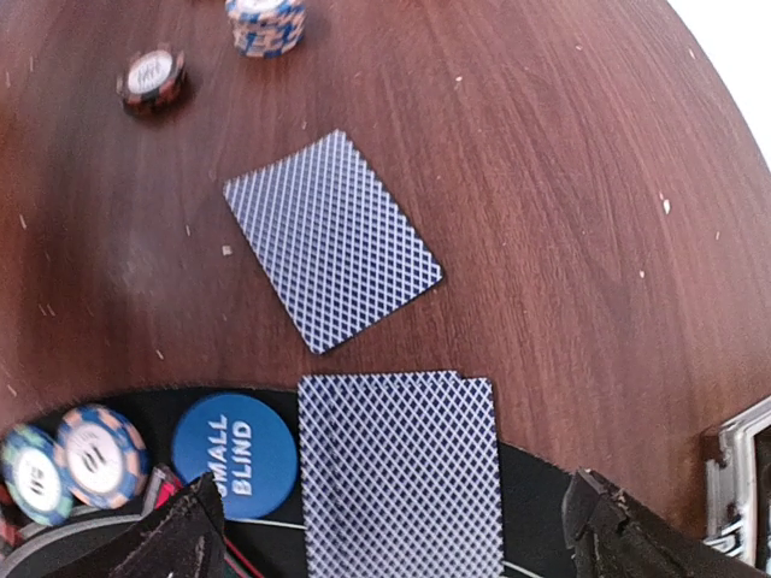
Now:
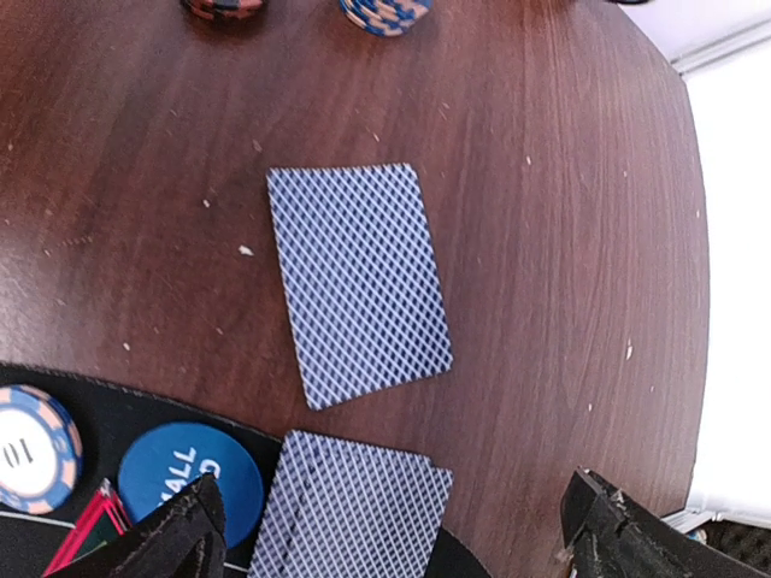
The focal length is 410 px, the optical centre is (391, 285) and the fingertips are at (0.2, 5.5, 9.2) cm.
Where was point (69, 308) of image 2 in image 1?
[114, 343]
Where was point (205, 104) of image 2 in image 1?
[166, 166]
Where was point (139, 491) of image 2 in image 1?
[191, 467]
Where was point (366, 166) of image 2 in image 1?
[302, 149]
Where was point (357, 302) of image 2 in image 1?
[331, 254]
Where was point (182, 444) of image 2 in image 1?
[214, 414]
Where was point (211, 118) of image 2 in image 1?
[173, 173]
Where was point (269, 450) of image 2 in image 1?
[289, 402]
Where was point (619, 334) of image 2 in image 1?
[644, 191]
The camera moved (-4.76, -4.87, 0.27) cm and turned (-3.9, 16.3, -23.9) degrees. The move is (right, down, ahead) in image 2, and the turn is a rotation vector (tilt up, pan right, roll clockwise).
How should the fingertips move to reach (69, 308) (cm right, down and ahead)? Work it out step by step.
Same point in image 1: (114, 343)
Lens distortion: significant, but it mostly cancels in the depth
With the camera's turn undone = (114, 343) rotated by (3.9, -16.3, 23.9) degrees = (-95, 147)
Shift in x = -95 - 69 = -164 px
Pixels from centre = -95 - 391 = -486 px
Depth = (focal length · move right - pixels from centre · move ahead) / shift = (410 · (-4.76) - (-486) · 0.27) / (-164) = (-1951.6 - (-131.22)) / (-164) = -1820.38 / (-164) = 11.1 cm
Right of the camera ≈ -11.1 cm
Down from the camera ≈ 0.8 cm
From the fingertips = (right, down, depth) - fingertips = (-11.1, 0.8, 11.1) - (0.2, 5.5, 9.2) = (-11.3, -4.7, 1.9) cm
Between the fingers? no
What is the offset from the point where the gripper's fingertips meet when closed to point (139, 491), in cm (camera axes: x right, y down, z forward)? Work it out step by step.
Same point in image 1: (191, 467)
Lens distortion: significant, but it mostly cancels in the depth
With the camera's turn undone = (191, 467) rotated by (3.9, -16.3, 23.9) degrees = (-42, 331)
Shift in x = -42 - 139 = -181 px
Pixels from centre = -42 - 391 = -433 px
Depth = (focal length · move right - pixels from centre · move ahead) / shift = (410 · (-4.76) - (-433) · 0.27) / (-181) = (-1951.6 - (-116.91)) / (-181) = -1834.69 / (-181) = 10.1 cm
Right of the camera ≈ -8.0 cm
Down from the camera ≈ 6.5 cm
From the fingertips = (right, down, depth) - fingertips = (-8.0, 6.5, 10.1) - (0.2, 5.5, 9.2) = (-8.2, 1.0, 0.9) cm
Between the fingers? no
